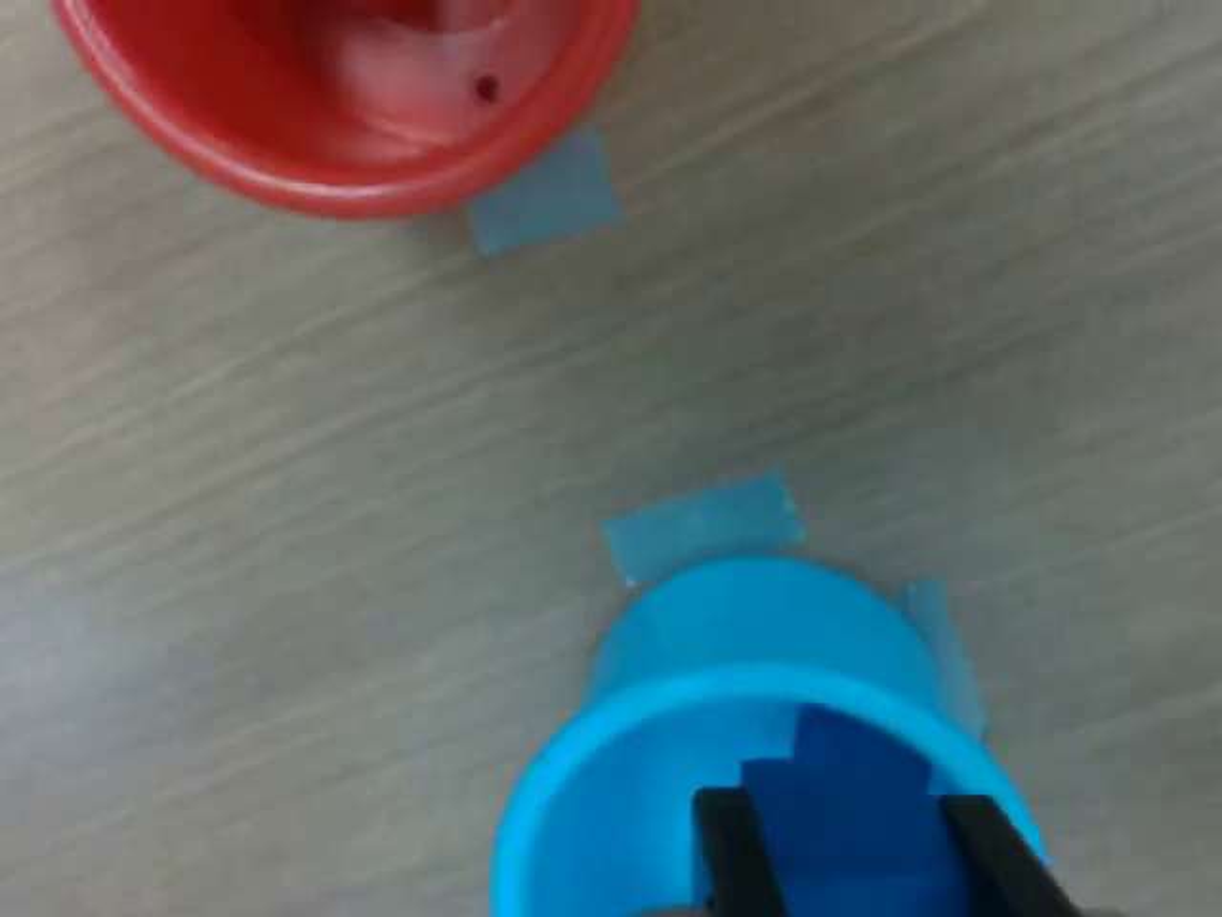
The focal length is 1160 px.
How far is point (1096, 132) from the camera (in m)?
0.234
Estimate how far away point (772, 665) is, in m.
0.197
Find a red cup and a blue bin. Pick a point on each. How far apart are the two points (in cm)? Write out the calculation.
Red cup: pixel (319, 106), depth ~ 23.2 cm
Blue bin: pixel (722, 658), depth ~ 20.4 cm
Offset across the image ~ 13.0 cm
Depth offset = 23.2 - 20.4 = 2.8 cm
Total distance = sqrt(offset across the image**2 + depth offset**2) = sqrt(13.0**2 + 2.8**2) = 13.3 cm
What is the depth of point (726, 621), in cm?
22.7
